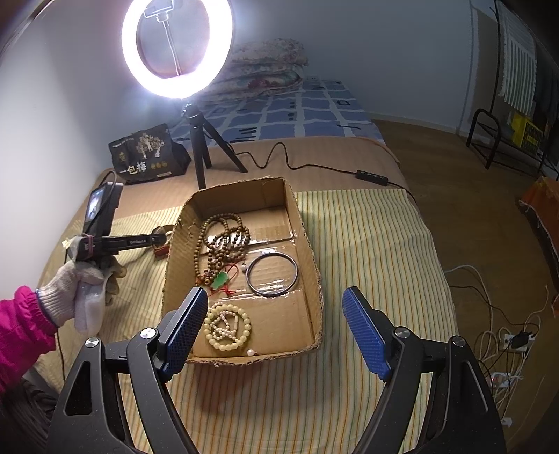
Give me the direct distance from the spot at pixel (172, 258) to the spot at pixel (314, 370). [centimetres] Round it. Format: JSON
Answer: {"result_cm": 22}
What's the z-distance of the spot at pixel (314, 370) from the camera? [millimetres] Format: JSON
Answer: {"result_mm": 200}
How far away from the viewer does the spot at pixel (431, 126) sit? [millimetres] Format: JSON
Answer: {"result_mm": 1247}
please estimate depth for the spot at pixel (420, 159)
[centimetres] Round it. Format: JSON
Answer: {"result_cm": 97}
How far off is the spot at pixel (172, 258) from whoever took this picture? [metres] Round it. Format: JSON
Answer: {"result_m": 0.26}
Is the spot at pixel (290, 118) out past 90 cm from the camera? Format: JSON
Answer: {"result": false}
